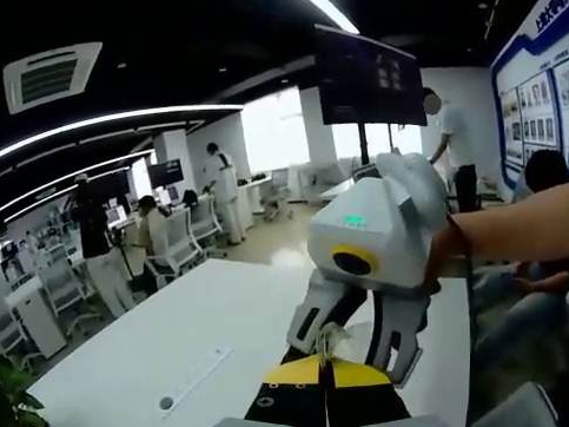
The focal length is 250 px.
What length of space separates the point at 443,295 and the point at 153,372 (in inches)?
34.14

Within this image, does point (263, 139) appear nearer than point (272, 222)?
No

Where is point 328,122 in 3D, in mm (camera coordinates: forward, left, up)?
(702, -121, 274)

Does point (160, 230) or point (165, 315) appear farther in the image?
point (160, 230)

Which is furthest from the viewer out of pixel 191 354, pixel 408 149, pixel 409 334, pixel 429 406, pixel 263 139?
pixel 263 139

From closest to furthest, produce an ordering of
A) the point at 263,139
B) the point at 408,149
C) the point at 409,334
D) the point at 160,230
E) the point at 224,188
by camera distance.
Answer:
the point at 409,334 < the point at 160,230 < the point at 224,188 < the point at 408,149 < the point at 263,139

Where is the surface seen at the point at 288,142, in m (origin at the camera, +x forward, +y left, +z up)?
(5.396, -0.046, 1.580)

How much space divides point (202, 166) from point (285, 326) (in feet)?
22.147

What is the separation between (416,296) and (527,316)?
103.7 cm

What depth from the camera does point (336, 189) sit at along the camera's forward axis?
8.274 ft

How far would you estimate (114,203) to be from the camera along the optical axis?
113.07 inches

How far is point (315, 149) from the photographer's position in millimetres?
5125

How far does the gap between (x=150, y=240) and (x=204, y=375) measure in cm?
215.8

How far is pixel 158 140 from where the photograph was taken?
6.123 m

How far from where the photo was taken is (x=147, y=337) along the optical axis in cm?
68.4

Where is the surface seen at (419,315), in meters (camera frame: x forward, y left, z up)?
(0.136, -0.088, -0.066)

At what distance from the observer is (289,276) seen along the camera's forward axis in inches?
36.39

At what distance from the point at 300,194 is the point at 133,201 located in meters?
4.931

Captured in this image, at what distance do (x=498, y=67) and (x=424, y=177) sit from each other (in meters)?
4.527

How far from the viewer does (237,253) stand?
11.551ft

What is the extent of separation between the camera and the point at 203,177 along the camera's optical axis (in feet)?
22.245

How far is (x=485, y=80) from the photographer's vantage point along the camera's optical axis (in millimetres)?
2874

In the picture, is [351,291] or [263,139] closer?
[351,291]
